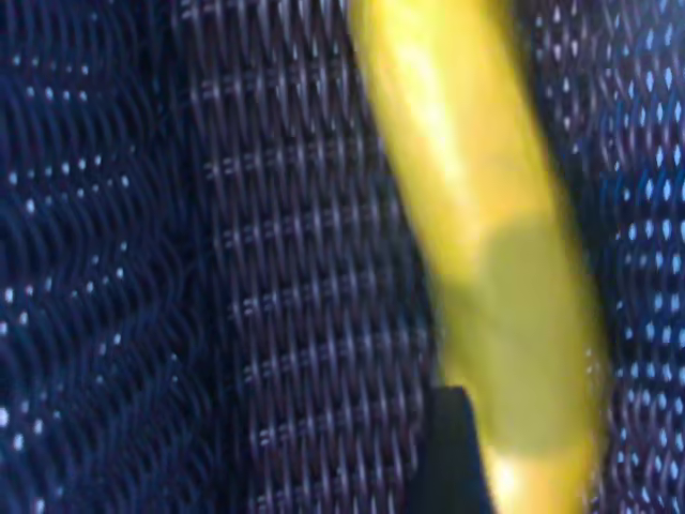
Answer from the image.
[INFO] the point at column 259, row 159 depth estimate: 192 millimeters
